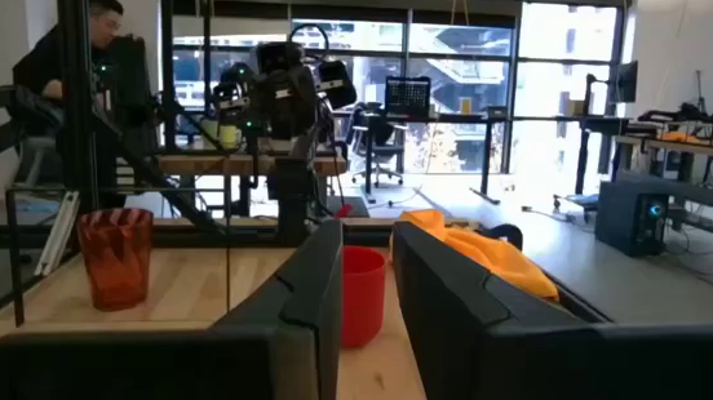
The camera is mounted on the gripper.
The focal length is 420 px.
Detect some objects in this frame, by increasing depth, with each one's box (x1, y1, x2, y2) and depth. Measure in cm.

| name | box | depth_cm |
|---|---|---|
| red plastic cup | [78, 209, 154, 311] | 50.8 |
| red plastic cup | [342, 245, 386, 347] | 50.9 |
| black computer tower | [595, 182, 669, 257] | 329.1 |
| black desk | [512, 115, 629, 195] | 397.4 |
| black monitor | [611, 61, 638, 103] | 405.1 |
| black office chair | [346, 103, 407, 187] | 478.7 |

